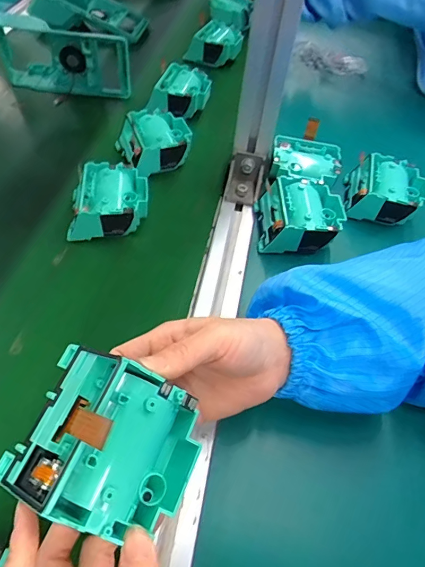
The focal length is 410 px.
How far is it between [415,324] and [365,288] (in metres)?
0.04

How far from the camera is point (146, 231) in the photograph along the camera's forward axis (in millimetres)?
439

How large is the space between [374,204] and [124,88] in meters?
0.38

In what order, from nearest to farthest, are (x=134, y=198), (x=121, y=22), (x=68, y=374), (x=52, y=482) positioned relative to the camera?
1. (x=52, y=482)
2. (x=68, y=374)
3. (x=134, y=198)
4. (x=121, y=22)

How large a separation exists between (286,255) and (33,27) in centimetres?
45.1

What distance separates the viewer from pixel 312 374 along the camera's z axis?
0.28 metres

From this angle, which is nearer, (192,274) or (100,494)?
(100,494)

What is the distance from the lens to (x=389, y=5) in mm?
530

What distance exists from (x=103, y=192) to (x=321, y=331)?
0.816ft

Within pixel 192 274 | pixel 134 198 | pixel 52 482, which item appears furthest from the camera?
pixel 192 274

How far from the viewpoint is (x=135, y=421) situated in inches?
7.94

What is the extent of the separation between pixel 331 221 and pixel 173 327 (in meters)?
0.22

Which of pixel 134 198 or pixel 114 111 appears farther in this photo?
pixel 114 111

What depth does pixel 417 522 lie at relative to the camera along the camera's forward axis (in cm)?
47.8

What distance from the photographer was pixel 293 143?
0.47 meters

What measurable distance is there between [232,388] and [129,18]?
2.395 ft

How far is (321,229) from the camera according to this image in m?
0.39

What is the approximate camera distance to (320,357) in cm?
27.7

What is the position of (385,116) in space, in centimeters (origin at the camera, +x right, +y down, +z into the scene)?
(26.9, -26.0, 64.3)

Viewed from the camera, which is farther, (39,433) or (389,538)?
(389,538)

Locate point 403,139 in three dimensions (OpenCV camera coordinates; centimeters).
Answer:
(29.4, -22.1, 63.7)

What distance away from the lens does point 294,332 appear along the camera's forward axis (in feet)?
0.90

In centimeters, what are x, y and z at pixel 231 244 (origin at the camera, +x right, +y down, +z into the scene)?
(1.9, -3.9, 41.5)
